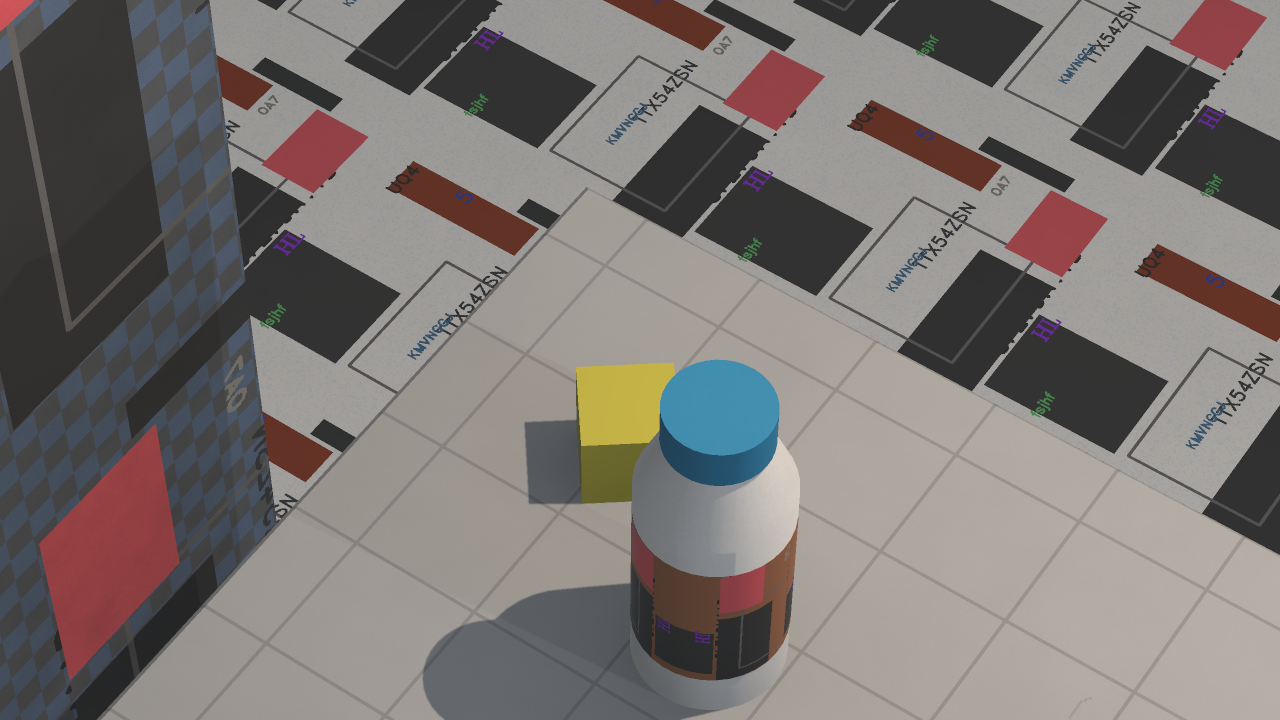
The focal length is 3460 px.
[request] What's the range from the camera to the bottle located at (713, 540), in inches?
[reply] approx. 34.6 inches
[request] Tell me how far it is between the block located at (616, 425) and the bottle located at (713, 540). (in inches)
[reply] approx. 3.7 inches
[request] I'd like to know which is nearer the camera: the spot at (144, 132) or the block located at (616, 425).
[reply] the block located at (616, 425)
